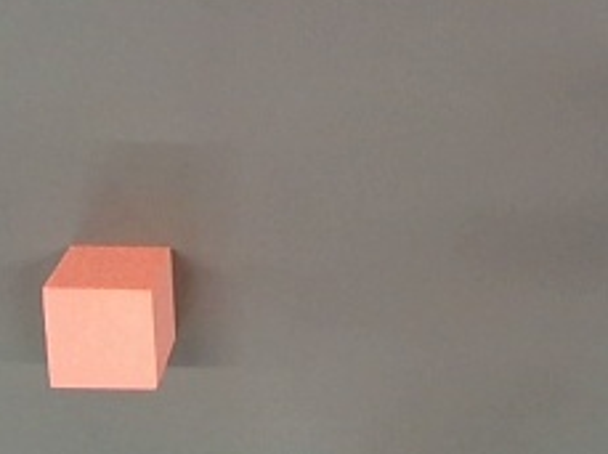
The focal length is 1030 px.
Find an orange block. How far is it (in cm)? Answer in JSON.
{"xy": [107, 317], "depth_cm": 56.6}
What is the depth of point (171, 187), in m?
0.605
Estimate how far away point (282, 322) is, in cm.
63.6
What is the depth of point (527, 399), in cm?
65.8
